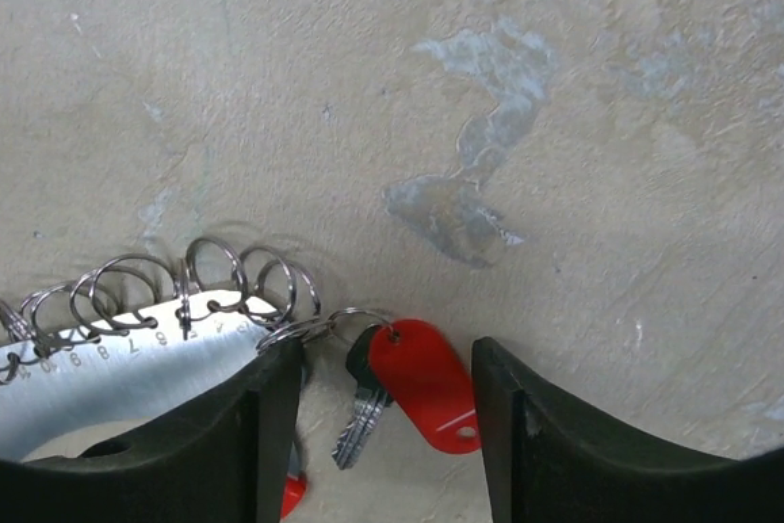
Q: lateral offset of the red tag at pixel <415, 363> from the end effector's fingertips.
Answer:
right: 0.8 cm
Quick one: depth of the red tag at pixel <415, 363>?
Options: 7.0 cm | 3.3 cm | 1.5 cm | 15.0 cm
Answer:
15.0 cm
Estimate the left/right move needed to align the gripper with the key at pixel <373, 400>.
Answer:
left: 0.4 cm
